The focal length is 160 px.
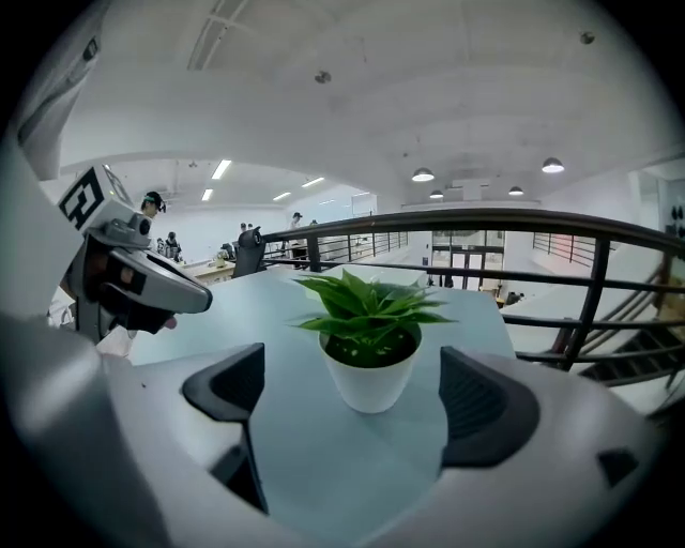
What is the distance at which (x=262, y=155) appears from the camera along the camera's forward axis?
6.547 ft

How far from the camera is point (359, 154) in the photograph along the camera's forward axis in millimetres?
3667

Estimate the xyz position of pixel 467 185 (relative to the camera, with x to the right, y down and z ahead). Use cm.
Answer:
(428.6, -302.4, 459.1)

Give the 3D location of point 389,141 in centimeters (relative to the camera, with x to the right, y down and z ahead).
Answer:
(115.1, -352.3, 366.7)

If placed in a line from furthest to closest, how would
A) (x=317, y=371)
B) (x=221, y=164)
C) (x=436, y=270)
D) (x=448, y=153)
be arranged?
(x=448, y=153)
(x=221, y=164)
(x=436, y=270)
(x=317, y=371)

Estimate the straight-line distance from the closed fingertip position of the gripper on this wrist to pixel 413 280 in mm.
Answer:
344

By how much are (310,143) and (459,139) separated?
12.597ft

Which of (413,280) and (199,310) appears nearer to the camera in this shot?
(199,310)

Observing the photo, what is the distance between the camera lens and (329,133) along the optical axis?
274.7 cm

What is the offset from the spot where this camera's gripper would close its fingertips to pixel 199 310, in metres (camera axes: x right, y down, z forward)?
(-0.131, -0.015, 0.012)

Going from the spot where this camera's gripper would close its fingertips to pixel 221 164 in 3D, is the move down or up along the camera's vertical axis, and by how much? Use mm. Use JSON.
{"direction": "up", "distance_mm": 2446}

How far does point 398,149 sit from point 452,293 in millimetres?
5195

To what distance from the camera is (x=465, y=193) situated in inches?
186.90

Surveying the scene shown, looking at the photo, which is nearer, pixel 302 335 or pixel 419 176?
pixel 302 335

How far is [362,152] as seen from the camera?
372.7 centimetres

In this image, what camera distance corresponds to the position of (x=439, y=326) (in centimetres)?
29.9

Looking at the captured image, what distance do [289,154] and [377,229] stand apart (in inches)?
105.27

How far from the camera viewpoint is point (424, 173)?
3139 millimetres

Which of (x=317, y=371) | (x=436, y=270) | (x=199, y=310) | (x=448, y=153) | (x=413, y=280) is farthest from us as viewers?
(x=448, y=153)

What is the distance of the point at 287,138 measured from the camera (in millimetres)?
2180

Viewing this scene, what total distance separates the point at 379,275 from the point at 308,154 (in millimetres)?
3166

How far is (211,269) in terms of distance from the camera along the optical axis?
149.1 centimetres

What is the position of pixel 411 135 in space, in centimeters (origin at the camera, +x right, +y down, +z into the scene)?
(166.6, -349.1, 329.0)

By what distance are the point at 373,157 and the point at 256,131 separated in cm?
344.7

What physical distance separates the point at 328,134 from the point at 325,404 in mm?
3944

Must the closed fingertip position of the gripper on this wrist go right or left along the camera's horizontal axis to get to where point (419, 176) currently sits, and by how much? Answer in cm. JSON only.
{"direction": "right", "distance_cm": 167.0}

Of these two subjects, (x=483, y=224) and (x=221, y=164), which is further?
(x=221, y=164)
